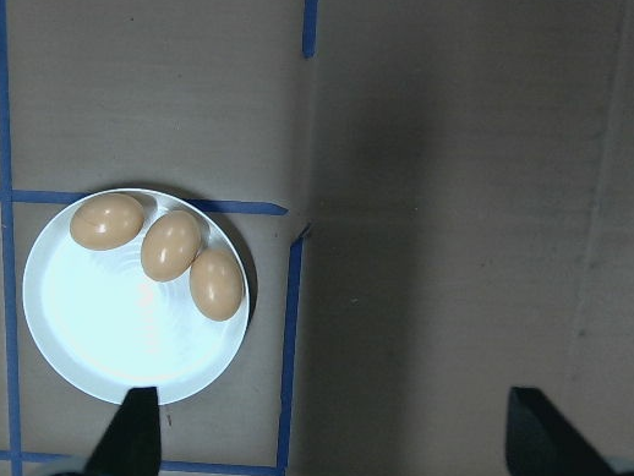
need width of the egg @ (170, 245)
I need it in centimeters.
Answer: 5.5 centimeters.
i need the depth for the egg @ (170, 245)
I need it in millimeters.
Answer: 421 millimeters.
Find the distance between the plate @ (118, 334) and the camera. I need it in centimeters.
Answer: 47.3 centimeters.
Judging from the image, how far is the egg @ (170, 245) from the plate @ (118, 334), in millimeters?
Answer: 107 millimeters.
